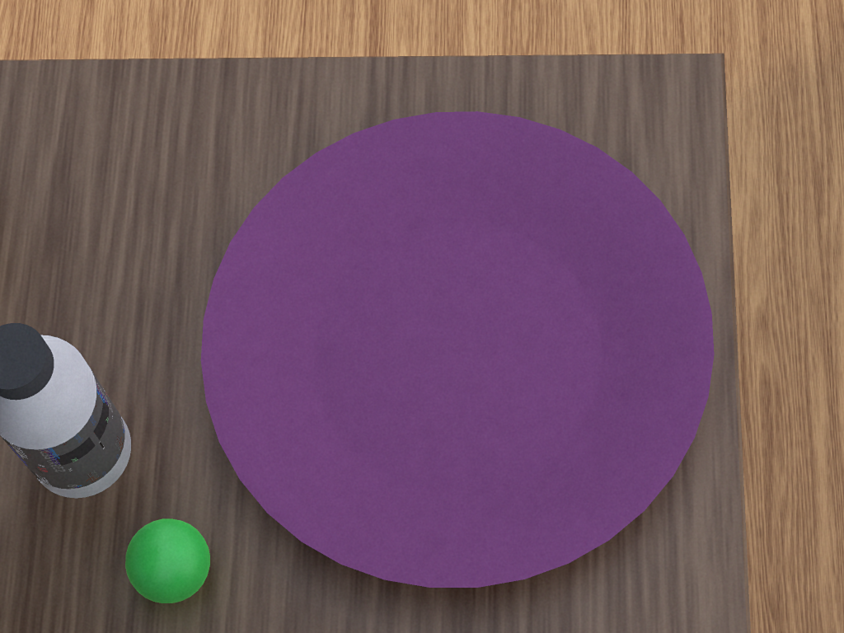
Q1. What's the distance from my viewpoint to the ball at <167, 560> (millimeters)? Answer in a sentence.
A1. The distance between the lens and the ball at <167, 560> is 804 millimeters.

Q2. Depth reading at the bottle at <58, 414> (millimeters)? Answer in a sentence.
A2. The distance from the camera to the bottle at <58, 414> is 774 millimeters.

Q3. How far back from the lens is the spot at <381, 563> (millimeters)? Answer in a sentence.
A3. From where the picture was taken, the spot at <381, 563> is about 813 millimeters away.

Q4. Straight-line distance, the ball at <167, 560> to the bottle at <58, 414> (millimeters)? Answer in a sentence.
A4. The direct distance between the ball at <167, 560> and the bottle at <58, 414> works out to 85 millimeters.

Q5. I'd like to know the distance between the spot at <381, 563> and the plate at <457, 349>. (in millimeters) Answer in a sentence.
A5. The distance from the spot at <381, 563> to the plate at <457, 349> is 118 millimeters.

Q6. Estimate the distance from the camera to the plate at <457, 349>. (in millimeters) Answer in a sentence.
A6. The plate at <457, 349> appears at a camera distance of 871 millimeters.

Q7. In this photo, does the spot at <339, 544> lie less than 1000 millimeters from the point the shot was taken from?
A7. Yes.

